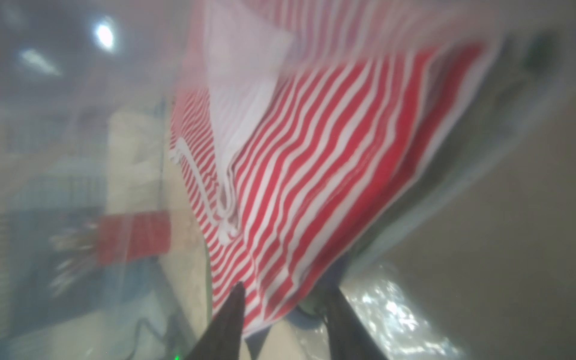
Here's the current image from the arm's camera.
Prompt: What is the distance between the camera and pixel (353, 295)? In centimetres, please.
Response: approx. 12.4 cm

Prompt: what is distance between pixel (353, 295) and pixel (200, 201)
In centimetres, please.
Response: approx. 15.2 cm

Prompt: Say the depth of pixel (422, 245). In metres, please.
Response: approx. 0.097 m

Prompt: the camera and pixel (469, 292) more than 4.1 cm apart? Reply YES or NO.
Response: YES

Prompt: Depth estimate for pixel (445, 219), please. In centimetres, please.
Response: approx. 9.1 cm

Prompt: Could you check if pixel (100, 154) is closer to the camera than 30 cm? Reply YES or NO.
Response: NO

